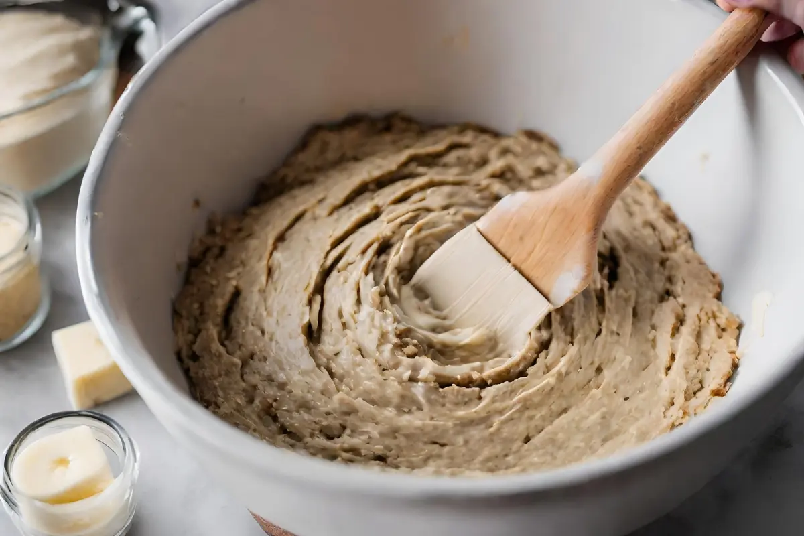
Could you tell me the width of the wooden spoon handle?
Somewhere near 0.6 inches.
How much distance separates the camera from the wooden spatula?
The camera is 20.0 inches from the wooden spatula.
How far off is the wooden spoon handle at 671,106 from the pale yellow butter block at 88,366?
They're about 10.5 inches apart.
